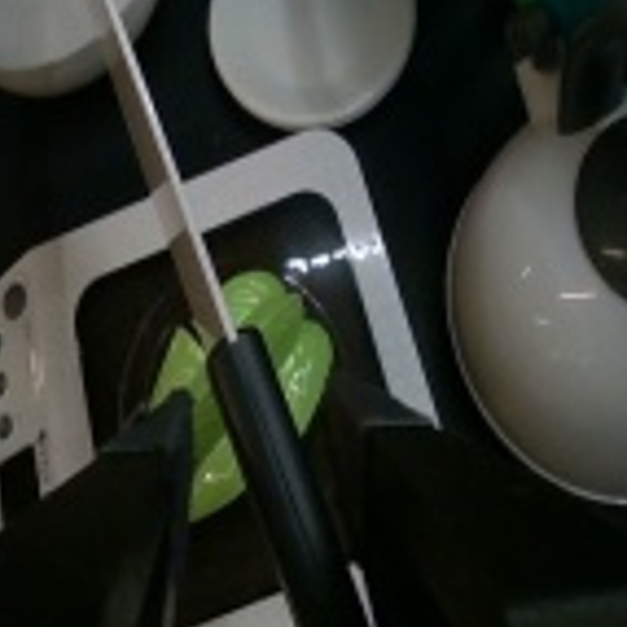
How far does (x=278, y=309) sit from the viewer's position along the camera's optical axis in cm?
25.7

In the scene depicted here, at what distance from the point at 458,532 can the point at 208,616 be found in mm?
180

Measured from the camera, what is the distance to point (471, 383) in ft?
0.964

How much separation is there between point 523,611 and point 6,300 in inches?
10.60

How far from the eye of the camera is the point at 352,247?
296 mm

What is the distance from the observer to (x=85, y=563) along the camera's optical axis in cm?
8.0

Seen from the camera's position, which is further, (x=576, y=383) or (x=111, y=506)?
(x=576, y=383)

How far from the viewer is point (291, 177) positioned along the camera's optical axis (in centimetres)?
30.5

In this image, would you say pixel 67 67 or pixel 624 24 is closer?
pixel 624 24

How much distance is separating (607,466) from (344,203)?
0.127 metres

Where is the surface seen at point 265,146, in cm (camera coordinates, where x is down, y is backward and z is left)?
(-6.2, -34.2, 2.5)

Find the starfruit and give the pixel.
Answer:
(304, 357)

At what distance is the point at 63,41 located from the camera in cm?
34.8

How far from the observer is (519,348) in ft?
0.868

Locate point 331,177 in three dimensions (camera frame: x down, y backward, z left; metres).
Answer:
(-0.044, -0.305, -0.007)

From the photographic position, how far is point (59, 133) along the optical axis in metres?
0.350

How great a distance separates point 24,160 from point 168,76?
0.272ft

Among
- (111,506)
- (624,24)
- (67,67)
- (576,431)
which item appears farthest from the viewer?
(67,67)
